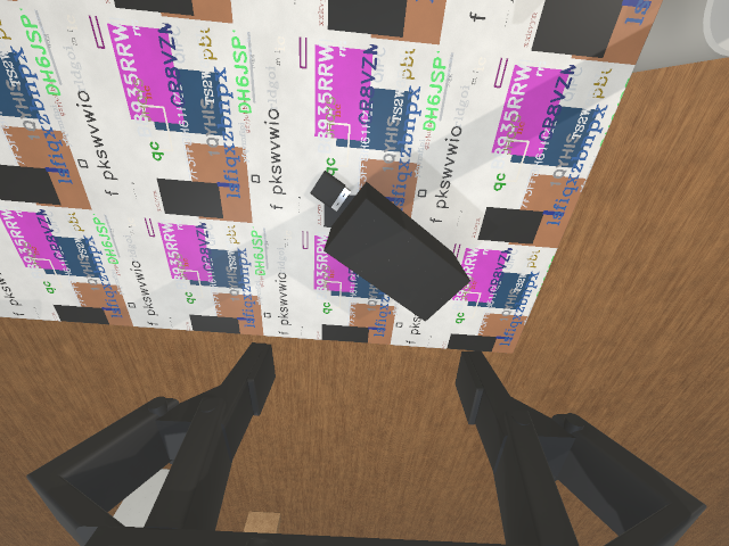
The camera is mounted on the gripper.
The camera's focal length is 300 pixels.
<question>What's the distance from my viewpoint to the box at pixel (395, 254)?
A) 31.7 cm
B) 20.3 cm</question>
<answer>A) 31.7 cm</answer>
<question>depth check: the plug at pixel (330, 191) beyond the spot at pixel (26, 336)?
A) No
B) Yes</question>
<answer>A) No</answer>
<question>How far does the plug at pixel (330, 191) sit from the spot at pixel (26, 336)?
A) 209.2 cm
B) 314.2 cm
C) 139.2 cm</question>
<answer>A) 209.2 cm</answer>
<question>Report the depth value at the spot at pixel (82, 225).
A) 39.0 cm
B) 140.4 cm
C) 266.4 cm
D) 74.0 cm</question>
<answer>A) 39.0 cm</answer>
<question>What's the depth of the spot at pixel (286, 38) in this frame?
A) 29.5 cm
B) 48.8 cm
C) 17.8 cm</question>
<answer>A) 29.5 cm</answer>
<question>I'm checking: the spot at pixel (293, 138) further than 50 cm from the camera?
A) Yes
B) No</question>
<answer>B) No</answer>
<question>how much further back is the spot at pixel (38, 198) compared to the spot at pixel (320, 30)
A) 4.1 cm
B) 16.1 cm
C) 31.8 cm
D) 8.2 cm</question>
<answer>D) 8.2 cm</answer>
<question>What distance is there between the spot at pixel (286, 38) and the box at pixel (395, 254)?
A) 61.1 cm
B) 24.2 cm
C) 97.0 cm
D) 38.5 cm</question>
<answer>B) 24.2 cm</answer>
